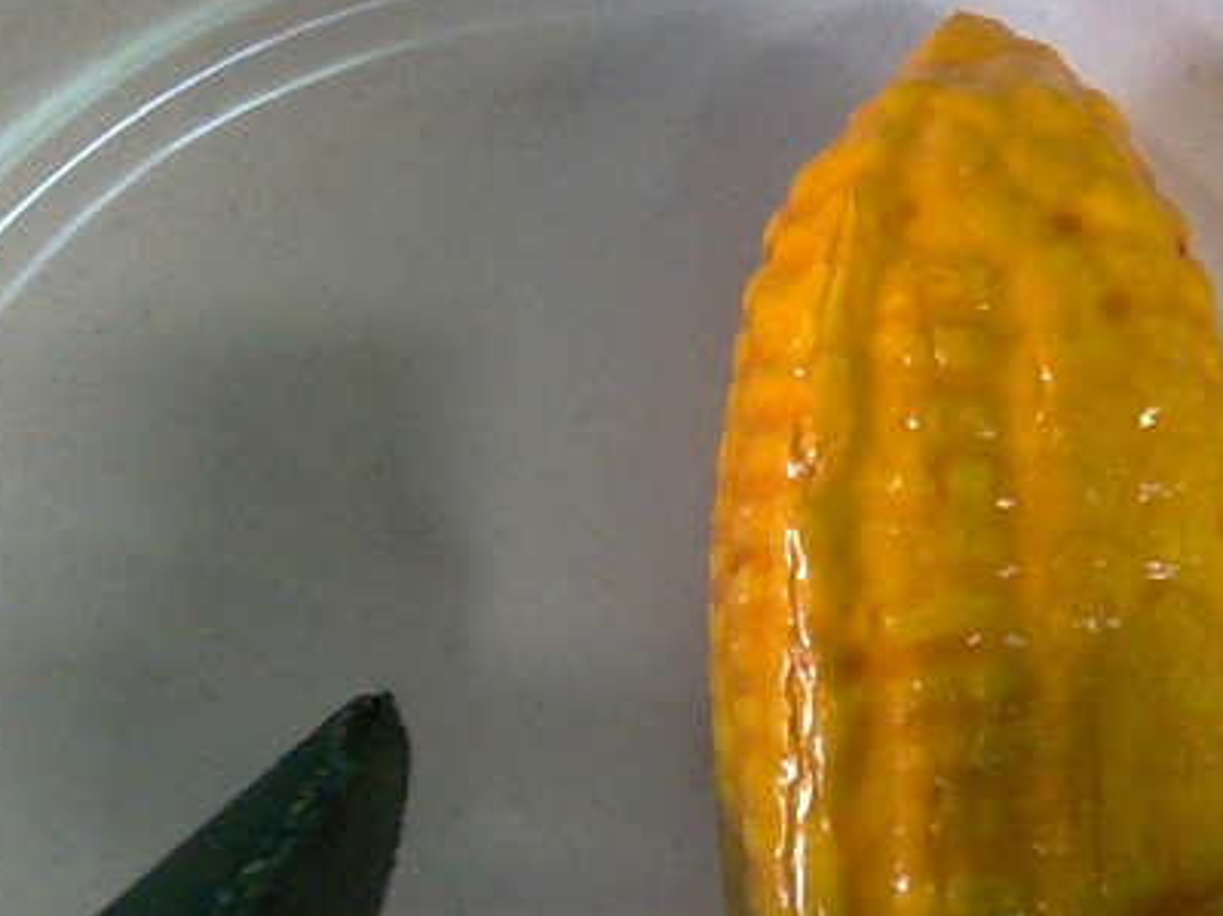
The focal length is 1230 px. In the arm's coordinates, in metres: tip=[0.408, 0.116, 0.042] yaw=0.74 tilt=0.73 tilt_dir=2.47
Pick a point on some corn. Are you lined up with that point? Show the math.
Corn: pixel (1000, 617)
Where the gripper would land, going straight down: (835, 720)
Gap right in the image ≈ 0.012 m
Gap up in the image ≈ 0.008 m
Image right, in the arm's axes = (cos(yaw), sin(yaw)) = (cos(0.74), sin(0.74)) = (0.738, 0.674)
Image up, in the arm's axes = (-sin(yaw), cos(yaw)) = (-0.674, 0.738)
Move = gap right × image right + gap up × image up = 0.012 × (0.738, 0.674) + 0.008 × (-0.674, 0.738) = (0.003, 0.014) m
New position = tip + move = (0.408, 0.116) + (0.003, 0.014) = (0.411, 0.130) m
Length of the move = √(0.003² + 0.014²) = 0.014 m
Lined up (within 0.02 m)? 0.014 < 0.02, so yes
